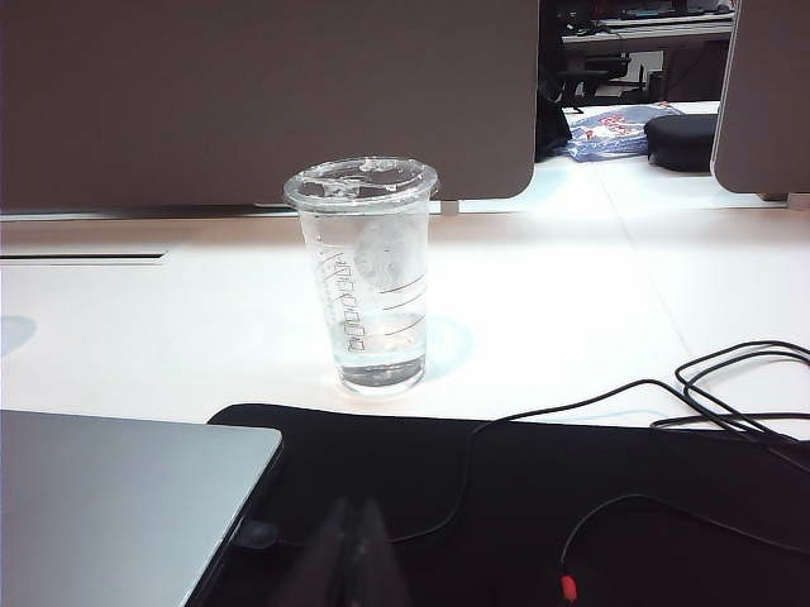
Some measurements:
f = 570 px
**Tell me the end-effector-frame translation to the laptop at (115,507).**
Left by 14.3 cm, down by 15.9 cm, forward by 12.9 cm

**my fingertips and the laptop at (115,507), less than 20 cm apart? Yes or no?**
No

